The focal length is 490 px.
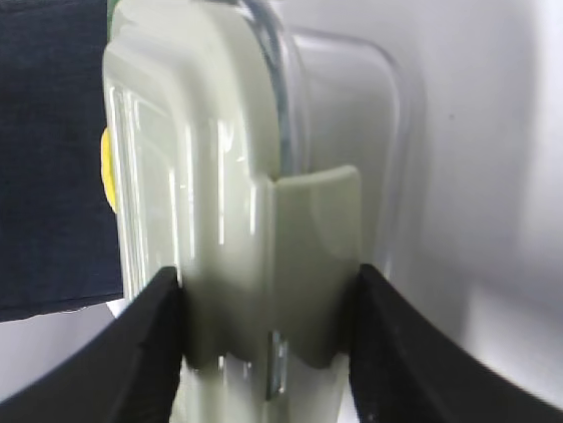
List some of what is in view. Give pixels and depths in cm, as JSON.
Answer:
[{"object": "lunch box", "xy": [218, 173], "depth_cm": 9.7}]

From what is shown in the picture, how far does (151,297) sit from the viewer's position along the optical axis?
0.324 feet

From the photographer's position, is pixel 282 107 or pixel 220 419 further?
pixel 220 419

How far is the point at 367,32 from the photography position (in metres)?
0.14

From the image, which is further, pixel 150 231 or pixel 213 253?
pixel 150 231

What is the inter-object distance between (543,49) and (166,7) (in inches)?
3.17

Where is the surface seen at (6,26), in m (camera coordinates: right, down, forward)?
(-0.189, -0.127, 0.332)

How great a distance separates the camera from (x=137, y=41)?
12.4cm

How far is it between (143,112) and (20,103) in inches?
10.05

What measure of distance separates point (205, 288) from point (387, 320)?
0.04 m

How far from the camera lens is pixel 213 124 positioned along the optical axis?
3.75 inches

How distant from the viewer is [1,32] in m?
0.33

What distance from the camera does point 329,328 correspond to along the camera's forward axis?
4.14 inches

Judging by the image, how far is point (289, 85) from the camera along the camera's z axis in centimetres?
9.0

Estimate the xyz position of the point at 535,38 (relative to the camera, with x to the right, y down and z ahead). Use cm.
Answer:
(5.0, -3.4, 9.7)

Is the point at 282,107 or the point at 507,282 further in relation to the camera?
the point at 507,282

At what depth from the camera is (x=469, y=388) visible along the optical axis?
71 millimetres

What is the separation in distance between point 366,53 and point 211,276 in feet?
0.26
